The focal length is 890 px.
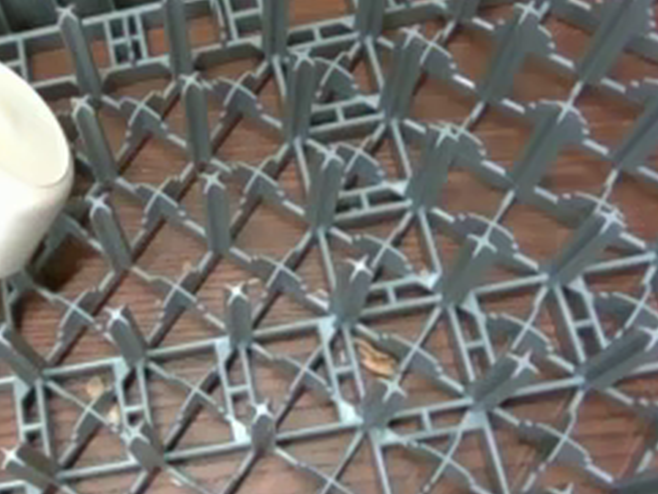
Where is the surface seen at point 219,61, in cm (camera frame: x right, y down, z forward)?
(-6.2, -10.5, 50.5)

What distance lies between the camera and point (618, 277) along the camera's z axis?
0.477m

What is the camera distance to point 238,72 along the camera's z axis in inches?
19.89

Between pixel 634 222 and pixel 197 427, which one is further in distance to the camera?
pixel 634 222

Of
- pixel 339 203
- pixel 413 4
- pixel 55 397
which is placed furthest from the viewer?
pixel 413 4

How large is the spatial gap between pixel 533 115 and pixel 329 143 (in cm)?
10.4

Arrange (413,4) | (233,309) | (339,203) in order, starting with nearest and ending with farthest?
(233,309) < (339,203) < (413,4)

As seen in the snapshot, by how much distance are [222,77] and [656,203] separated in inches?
9.00

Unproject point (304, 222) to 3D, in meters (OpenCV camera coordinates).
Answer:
(-0.014, -0.013, 0.474)

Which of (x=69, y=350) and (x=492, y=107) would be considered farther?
(x=492, y=107)

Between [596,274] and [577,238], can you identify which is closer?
[577,238]

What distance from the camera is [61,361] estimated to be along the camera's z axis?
43.9 centimetres

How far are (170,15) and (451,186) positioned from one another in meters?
0.170

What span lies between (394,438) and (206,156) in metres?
0.173

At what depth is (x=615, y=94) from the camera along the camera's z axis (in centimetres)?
50.7

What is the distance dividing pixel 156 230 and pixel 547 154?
19.4cm

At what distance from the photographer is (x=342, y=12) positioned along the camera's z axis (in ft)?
1.719

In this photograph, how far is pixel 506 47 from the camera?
46.8cm

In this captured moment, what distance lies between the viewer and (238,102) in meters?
0.490

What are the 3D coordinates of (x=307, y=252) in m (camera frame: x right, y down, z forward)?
(-0.013, 0.003, 0.470)

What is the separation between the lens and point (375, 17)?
491 millimetres

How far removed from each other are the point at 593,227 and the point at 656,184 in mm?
90

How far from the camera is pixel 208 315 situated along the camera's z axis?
0.447 meters
